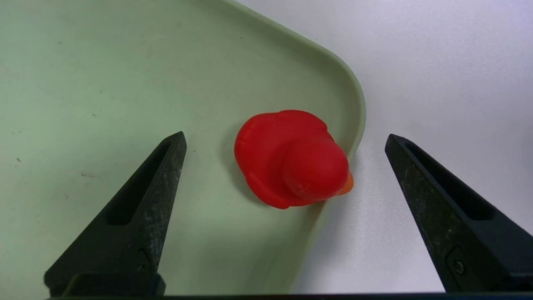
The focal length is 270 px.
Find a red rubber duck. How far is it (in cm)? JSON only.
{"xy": [292, 158], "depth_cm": 10.9}
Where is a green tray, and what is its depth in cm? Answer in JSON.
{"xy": [104, 83], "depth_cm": 13.7}
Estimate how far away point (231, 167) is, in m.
0.139
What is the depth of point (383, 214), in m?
0.147
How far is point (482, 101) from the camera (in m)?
0.154
